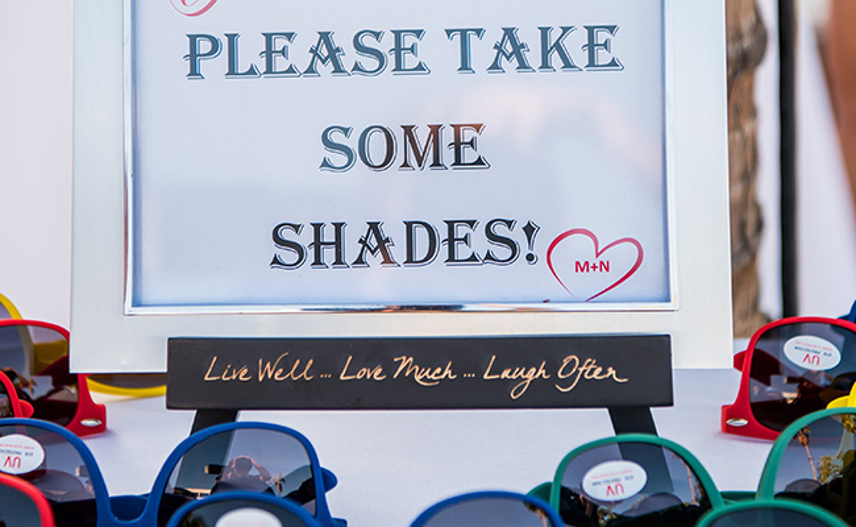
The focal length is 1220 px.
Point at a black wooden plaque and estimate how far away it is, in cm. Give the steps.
Position in the image: (419, 370)
Opposite edges: (170, 374), (668, 370)
Apparent size = sqrt((668 - 170)^2 + (374 - 370)^2) = 498 px
Actual size ≈ 21.8 cm
Depth = focal length * actual size / apparent size = 1220 * 21.8 / 498 = 53.4 cm
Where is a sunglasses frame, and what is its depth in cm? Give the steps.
Position in the image: (639, 440)
Opposite edges: (530, 493), (703, 467)
Apparent size = sqrt((703 - 530)^2 + (493 - 467)^2) = 175 px
Actual size ≈ 6.9 cm
Depth = focal length * actual size / apparent size = 1220 * 6.9 / 175 = 48.1 cm
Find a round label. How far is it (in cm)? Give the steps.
Position in the image: (614, 481)
Opposite edges: (582, 485), (647, 476)
Apparent size = sqrt((647 - 582)^2 + (485 - 476)^2) = 66 px
Actual size ≈ 2.6 cm
Depth = focal length * actual size / apparent size = 1220 * 2.6 / 66 = 48.1 cm
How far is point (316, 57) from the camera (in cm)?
55.2
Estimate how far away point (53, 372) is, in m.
0.75
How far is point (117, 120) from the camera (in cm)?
55.1
